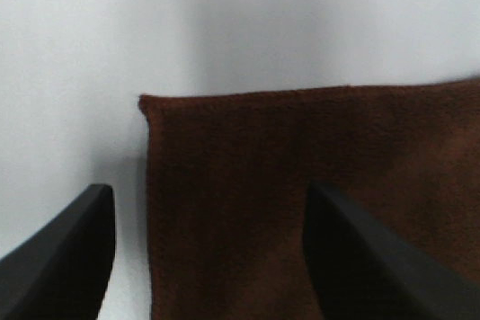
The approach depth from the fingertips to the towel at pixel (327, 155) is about 0.04m.
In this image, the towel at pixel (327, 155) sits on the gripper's right.
